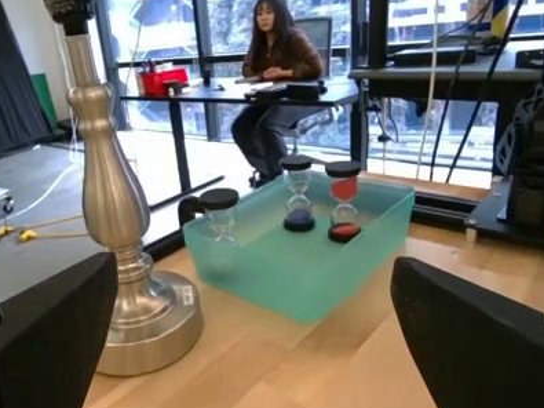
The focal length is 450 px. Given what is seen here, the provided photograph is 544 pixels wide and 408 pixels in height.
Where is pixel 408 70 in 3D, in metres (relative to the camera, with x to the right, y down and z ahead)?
(0.307, -0.305, 1.064)

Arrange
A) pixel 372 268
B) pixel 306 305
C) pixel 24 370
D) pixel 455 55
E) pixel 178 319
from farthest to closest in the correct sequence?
pixel 455 55 > pixel 372 268 > pixel 306 305 > pixel 178 319 > pixel 24 370

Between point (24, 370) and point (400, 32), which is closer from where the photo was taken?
point (24, 370)

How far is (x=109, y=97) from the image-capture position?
35.7 cm

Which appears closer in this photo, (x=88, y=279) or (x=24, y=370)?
(x=24, y=370)

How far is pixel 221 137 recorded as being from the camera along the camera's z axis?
424.1 centimetres

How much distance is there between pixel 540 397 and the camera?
2.74 inches

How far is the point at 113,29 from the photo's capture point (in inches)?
179.41

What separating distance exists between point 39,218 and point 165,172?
3.560 feet

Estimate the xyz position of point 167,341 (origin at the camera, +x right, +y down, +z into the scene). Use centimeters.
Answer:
(-9.5, 12.4, 39.5)

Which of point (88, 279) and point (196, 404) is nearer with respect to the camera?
point (88, 279)

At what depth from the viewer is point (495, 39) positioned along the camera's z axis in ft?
4.044

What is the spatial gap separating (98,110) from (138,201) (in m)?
0.086

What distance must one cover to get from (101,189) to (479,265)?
429mm

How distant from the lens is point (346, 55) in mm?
3545

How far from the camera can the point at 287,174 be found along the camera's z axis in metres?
0.643

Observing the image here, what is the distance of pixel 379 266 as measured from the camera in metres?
0.551

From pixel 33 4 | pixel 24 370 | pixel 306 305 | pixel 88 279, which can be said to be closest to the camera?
pixel 24 370

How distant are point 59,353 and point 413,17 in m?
3.517

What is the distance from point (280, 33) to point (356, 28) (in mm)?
1046

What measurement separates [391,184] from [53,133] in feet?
16.654

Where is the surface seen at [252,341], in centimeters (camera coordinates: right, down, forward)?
(-2.0, 13.2, 43.2)

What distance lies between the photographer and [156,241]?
1.956 ft
